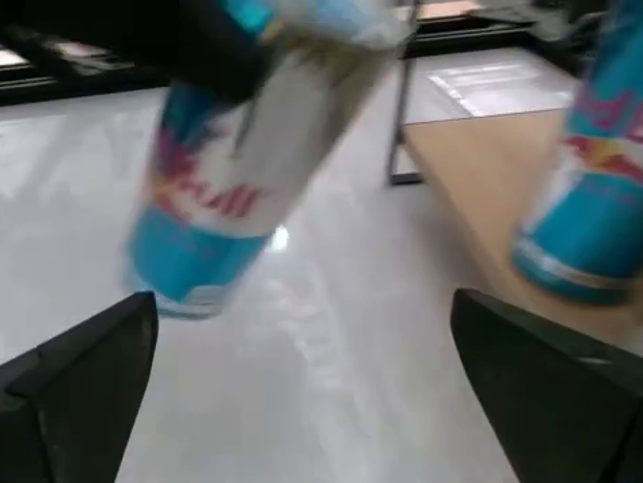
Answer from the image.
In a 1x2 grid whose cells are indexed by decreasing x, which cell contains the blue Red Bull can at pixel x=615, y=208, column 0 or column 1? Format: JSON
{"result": "column 0"}
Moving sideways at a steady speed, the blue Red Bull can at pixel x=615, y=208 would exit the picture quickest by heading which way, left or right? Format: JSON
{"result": "right"}
